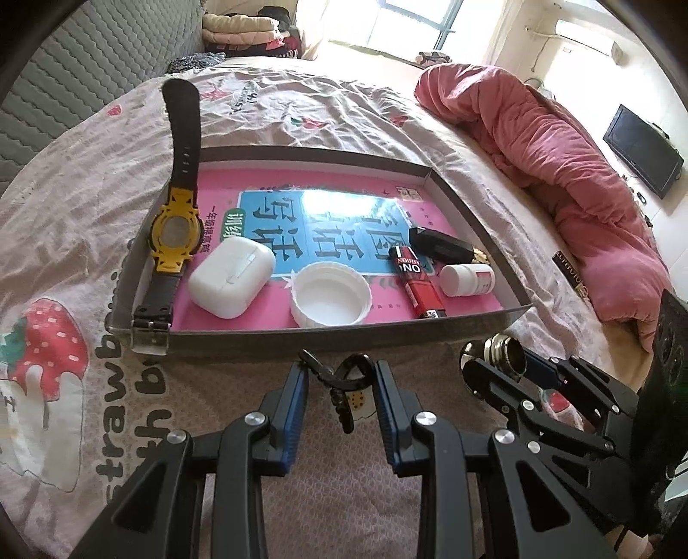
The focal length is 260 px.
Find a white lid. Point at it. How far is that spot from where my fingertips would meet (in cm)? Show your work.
Where the fingertips would meet: at (341, 369), depth: about 13.1 cm
White lid: at (330, 293), depth: about 17.0 cm
Ahead = object depth - fingertip depth = 17.0 - 13.1 = 3.9 cm
Right of the fingertips: about -0.7 cm
Down from the fingertips: about -3.9 cm
Total distance = sqrt(ahead^2 + right^2 + down^2) = sqrt(3.9^2 + (-0.7)^2 + (-3.9)^2) = 5.6 cm
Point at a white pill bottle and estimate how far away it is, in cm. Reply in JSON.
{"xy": [459, 280], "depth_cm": 19.2}
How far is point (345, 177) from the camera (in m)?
0.293
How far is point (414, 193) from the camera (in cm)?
30.9
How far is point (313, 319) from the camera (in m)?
0.147
